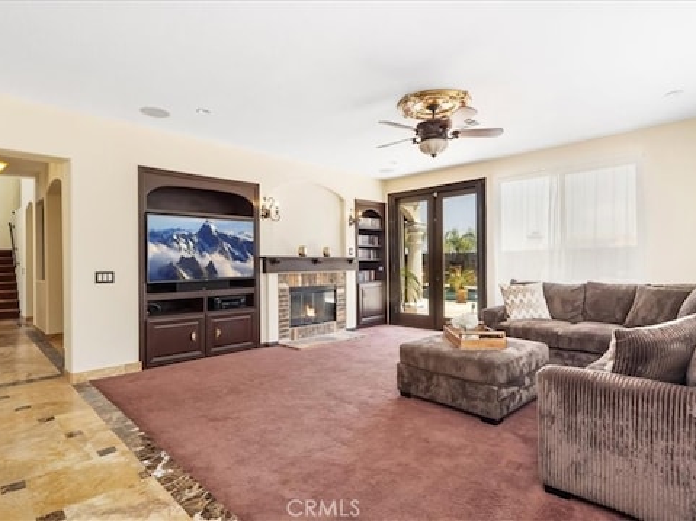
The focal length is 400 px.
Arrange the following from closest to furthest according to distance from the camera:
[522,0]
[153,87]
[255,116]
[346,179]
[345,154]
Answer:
1. [522,0]
2. [153,87]
3. [255,116]
4. [345,154]
5. [346,179]

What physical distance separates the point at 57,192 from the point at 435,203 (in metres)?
6.27

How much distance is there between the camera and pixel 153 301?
16.5 ft

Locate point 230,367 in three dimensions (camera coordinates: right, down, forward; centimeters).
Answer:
(-138, 127, 477)

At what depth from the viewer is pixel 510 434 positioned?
9.27 ft

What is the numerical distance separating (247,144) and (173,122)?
107 centimetres

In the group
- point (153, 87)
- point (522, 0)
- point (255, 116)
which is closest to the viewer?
point (522, 0)

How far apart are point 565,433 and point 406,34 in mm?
2692

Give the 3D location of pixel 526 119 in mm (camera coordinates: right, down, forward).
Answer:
(2054, -1615, 4545)

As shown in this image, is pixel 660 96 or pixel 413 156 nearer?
pixel 660 96

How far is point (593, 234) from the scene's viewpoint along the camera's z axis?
519 cm

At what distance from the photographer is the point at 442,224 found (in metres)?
7.07

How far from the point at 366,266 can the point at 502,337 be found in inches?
187

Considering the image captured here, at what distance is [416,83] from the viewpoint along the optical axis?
3.57 metres

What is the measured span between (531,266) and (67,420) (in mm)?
5650

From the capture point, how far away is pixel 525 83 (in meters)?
3.60

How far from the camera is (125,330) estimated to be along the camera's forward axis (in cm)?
470

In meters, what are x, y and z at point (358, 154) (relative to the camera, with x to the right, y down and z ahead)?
(0.16, -1.60, 6.04)

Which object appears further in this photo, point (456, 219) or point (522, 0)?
point (456, 219)

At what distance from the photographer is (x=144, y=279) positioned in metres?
4.86

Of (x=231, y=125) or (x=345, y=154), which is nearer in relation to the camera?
(x=231, y=125)

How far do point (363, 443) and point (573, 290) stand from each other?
3627 mm

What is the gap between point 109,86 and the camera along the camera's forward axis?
371 centimetres
